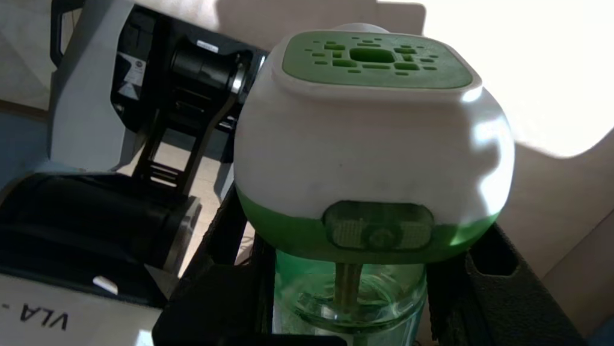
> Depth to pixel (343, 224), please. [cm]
6.6 cm
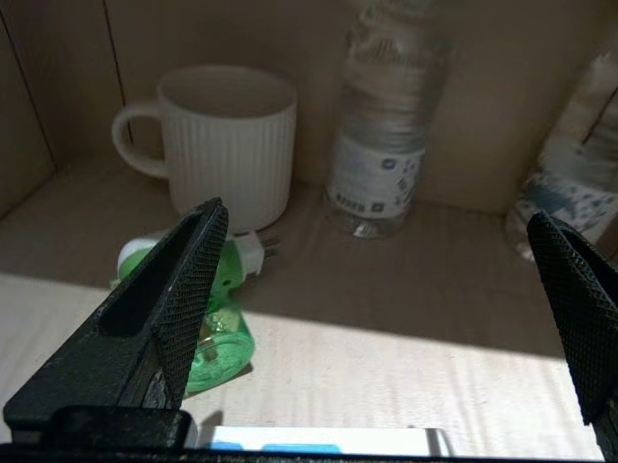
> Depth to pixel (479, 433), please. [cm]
22.1 cm
